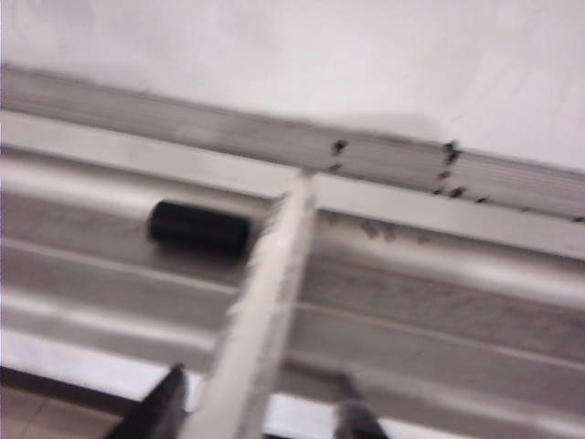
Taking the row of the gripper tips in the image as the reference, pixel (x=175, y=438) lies below it.
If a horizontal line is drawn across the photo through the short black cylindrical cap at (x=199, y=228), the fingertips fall below it.
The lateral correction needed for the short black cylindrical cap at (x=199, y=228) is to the left.
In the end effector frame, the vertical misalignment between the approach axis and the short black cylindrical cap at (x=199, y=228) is 0.6 cm up.
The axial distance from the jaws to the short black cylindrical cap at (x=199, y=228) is 5.4 cm.
